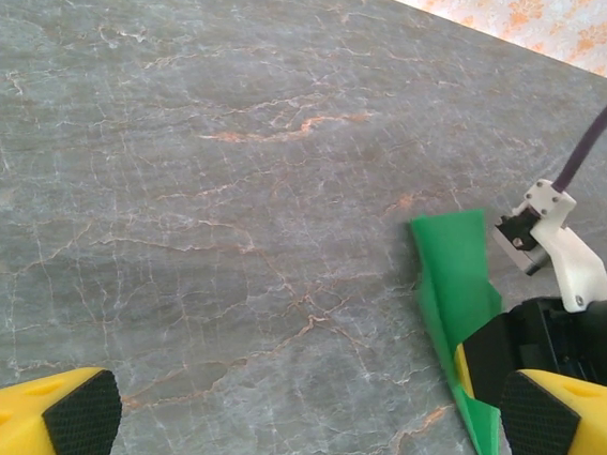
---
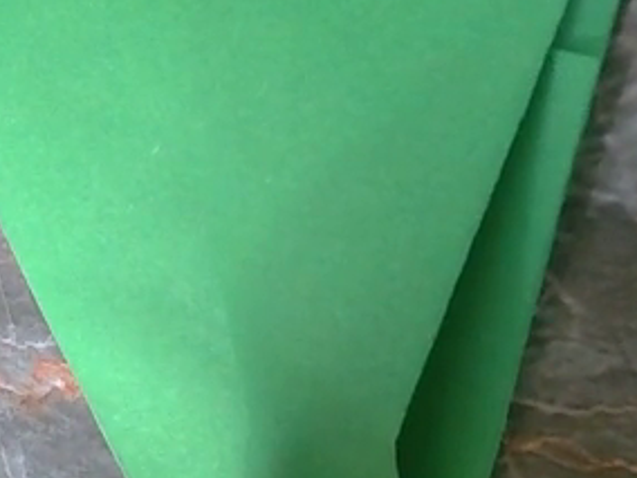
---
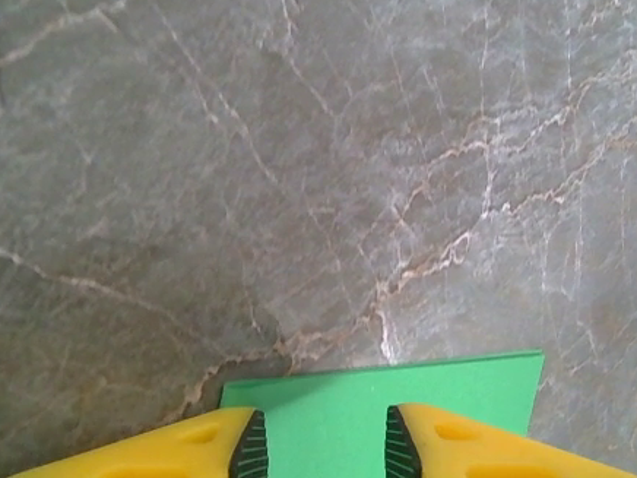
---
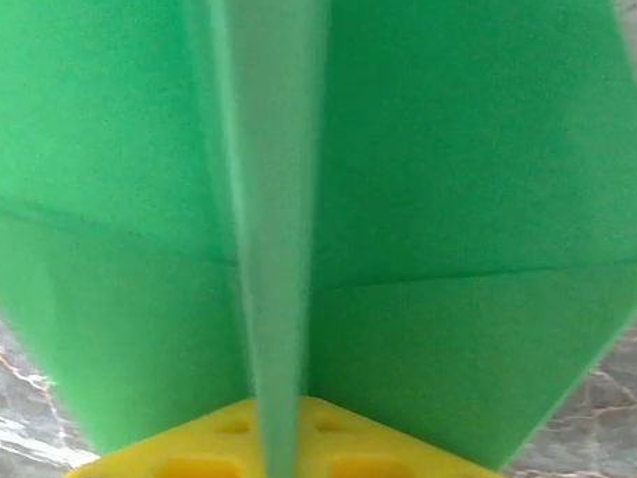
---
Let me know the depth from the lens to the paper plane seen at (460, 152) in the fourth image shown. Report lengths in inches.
3.1 in

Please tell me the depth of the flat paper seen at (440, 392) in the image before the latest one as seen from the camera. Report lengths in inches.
4.9 in

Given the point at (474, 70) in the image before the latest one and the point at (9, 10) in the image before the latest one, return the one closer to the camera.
the point at (9, 10) in the image before the latest one

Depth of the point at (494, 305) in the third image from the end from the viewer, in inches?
2.7 in

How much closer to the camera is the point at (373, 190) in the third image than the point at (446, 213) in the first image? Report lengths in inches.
10.6 in

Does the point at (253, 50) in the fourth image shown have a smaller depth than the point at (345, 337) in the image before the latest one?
yes

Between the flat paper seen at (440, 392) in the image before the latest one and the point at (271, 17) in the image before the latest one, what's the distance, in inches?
3.4 in

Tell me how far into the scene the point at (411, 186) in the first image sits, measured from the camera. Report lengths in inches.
15.5 in

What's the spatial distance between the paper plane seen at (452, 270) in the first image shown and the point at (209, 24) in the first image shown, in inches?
12.7 in

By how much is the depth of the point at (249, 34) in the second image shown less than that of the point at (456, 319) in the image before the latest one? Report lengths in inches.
2.0 in

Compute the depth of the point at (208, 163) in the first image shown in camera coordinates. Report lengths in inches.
12.8 in

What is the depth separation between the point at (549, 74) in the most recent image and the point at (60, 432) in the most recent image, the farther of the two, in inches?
1.3 in

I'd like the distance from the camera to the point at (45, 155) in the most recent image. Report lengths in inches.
3.4 in

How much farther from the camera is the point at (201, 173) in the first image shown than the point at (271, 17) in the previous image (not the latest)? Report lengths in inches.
9.4 in

